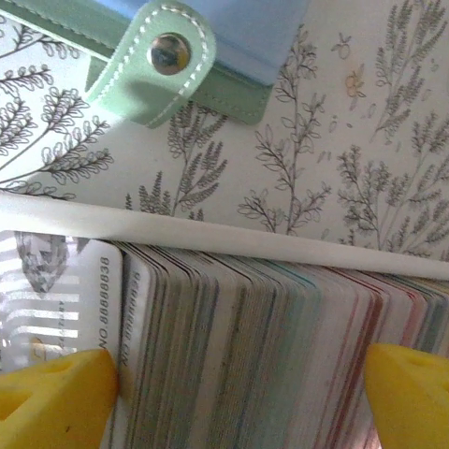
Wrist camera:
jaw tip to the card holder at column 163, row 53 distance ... 0.08 m.
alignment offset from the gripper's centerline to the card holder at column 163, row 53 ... Left 0.02 m, up 0.07 m.
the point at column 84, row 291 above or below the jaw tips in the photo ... Above.
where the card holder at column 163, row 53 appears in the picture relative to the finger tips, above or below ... Above.
